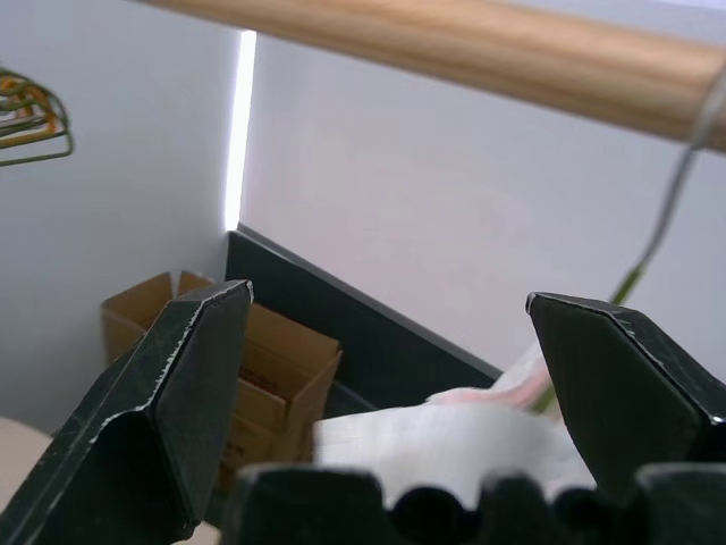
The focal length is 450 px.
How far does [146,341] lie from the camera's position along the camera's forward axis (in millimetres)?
69

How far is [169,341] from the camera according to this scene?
0.069 metres

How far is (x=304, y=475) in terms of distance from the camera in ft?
0.168

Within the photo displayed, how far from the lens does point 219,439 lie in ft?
0.263

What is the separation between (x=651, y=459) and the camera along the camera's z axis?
0.067m

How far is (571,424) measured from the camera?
9.0cm

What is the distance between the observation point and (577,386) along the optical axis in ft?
0.284

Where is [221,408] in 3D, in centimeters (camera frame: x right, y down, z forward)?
(-2.5, 2.5, 8.1)

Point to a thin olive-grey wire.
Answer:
(669, 199)

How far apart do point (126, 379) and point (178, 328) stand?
0.037 feet

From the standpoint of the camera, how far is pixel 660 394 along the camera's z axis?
6.5 cm

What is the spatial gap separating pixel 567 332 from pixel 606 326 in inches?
0.56

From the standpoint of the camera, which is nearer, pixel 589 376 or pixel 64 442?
pixel 64 442

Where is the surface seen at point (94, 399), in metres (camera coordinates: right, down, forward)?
(-0.036, 0.017, 0.061)

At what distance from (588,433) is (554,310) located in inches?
1.01

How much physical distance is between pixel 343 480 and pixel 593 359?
5.3 centimetres
